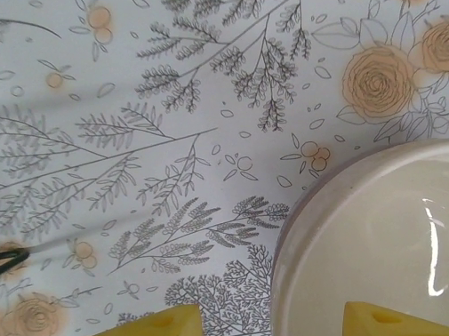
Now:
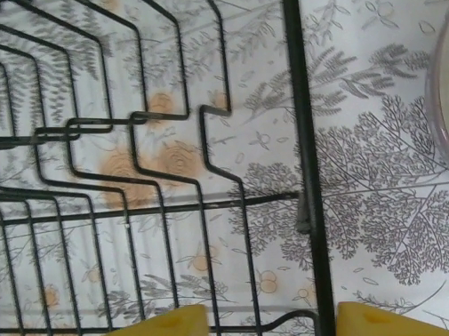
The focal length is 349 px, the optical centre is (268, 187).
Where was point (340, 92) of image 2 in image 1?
[206, 241]
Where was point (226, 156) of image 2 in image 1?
[93, 306]
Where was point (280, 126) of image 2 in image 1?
[149, 275]
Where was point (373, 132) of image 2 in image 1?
[242, 279]
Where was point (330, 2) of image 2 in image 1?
[191, 153]
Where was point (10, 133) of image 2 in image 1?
out of view
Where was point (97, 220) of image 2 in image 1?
out of view
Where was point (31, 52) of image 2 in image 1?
out of view
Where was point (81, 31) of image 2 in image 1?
out of view
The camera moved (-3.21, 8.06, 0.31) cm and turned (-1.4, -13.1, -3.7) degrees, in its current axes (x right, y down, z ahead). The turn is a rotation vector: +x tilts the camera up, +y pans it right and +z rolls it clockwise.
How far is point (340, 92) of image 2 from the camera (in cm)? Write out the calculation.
Same point in image 1: (206, 241)
Lens distortion: small
Without the rotation = (206, 241) rotated by (1.4, 13.1, 3.7) degrees = (283, 230)
Shift in y = 230 - 92 = 138 px
Pixels from centre = 230 - 187 = 43 px
Depth = (focal length · move down - pixels from centre · move ahead) / shift = (349 · 8.06 - 43 · 0.31) / 138 = (2812.94 - 13.33) / 138 = 2799.61 / 138 = 20.3 cm
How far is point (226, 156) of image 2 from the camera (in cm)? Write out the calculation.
Same point in image 1: (93, 306)
Lens distortion: small
Without the rotation = (93, 306) rotated by (1.4, 13.1, 3.7) degrees = (179, 279)
Shift in y = 279 - 156 = 123 px
Pixels from centre = 279 - 187 = 92 px
Depth = (focal length · move down - pixels from centre · move ahead) / shift = (349 · 8.06 - 92 · 0.31) / 123 = (2812.94 - 28.52) / 123 = 2784.42 / 123 = 22.6 cm
